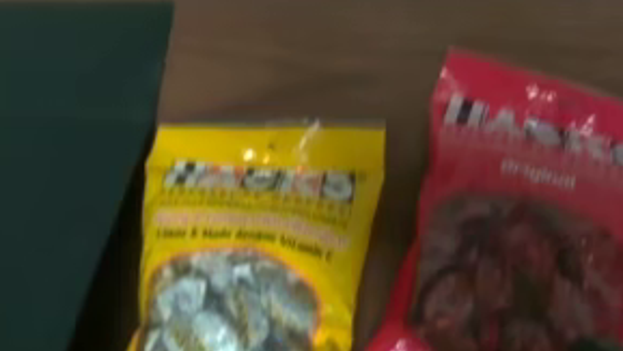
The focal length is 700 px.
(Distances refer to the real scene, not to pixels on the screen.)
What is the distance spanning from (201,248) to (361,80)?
0.13 metres

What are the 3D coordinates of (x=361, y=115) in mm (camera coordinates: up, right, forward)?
(31, 24, 363)

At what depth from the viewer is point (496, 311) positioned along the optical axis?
292mm

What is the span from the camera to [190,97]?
14.46 inches

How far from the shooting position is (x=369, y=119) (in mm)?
361

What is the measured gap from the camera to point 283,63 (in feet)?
1.24

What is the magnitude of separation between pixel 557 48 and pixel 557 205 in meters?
0.11

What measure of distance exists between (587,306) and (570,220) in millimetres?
35

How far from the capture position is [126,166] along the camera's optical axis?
1.075 feet

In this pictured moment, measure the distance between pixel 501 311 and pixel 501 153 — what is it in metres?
0.07

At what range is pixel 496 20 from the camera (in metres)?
0.39

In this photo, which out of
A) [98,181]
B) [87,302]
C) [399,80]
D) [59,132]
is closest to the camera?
[87,302]

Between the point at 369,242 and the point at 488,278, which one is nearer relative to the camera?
the point at 488,278

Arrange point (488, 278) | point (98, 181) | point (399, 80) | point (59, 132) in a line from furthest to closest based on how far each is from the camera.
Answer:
point (399, 80), point (59, 132), point (98, 181), point (488, 278)

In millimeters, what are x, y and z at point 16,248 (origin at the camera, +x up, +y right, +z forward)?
(-31, -125, 283)

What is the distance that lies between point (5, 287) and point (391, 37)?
23.3 centimetres

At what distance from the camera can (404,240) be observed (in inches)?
13.23

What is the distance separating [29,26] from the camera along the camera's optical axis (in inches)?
15.16

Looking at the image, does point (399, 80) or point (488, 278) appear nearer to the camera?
point (488, 278)

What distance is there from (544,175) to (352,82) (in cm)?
10.6

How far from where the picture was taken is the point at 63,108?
0.36 meters

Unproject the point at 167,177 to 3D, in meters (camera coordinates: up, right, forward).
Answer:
(-0.001, -0.069, 0.326)

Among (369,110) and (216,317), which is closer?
(216,317)
